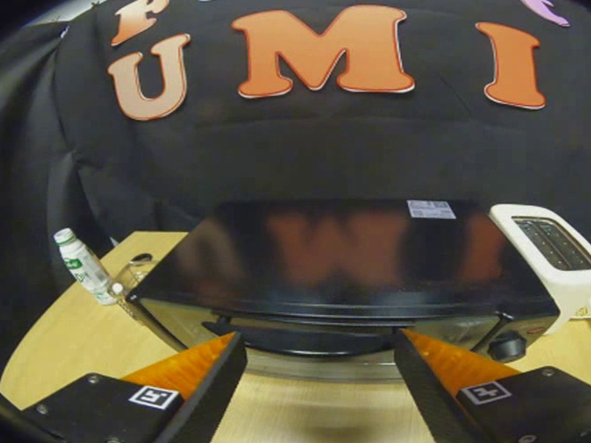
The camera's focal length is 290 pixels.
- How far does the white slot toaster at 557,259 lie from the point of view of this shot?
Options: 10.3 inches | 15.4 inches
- 10.3 inches
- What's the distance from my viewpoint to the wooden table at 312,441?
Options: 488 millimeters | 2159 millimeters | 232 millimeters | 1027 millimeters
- 232 millimeters
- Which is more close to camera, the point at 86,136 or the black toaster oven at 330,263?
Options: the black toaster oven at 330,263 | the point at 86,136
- the black toaster oven at 330,263
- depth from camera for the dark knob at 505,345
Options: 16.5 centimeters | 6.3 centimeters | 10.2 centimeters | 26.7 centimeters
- 16.5 centimeters
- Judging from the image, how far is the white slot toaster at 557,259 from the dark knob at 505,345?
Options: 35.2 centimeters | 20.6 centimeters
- 20.6 centimeters
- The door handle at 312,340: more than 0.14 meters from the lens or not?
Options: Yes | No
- Yes
